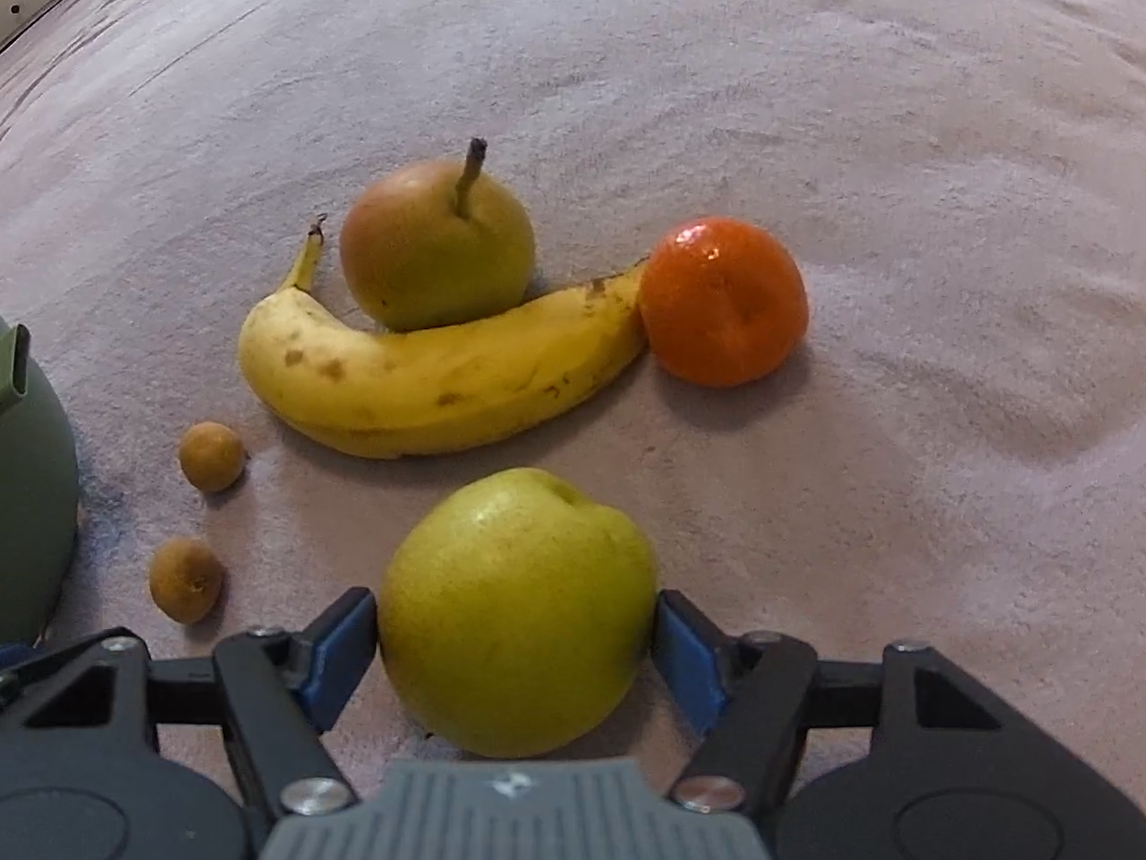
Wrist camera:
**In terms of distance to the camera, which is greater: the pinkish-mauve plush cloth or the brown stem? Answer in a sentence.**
It would be the pinkish-mauve plush cloth.

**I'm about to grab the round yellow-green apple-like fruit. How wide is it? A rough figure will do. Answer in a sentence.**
My estimate is 2 inches.

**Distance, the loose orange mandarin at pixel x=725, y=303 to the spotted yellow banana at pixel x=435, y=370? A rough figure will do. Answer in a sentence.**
I get 3 inches.

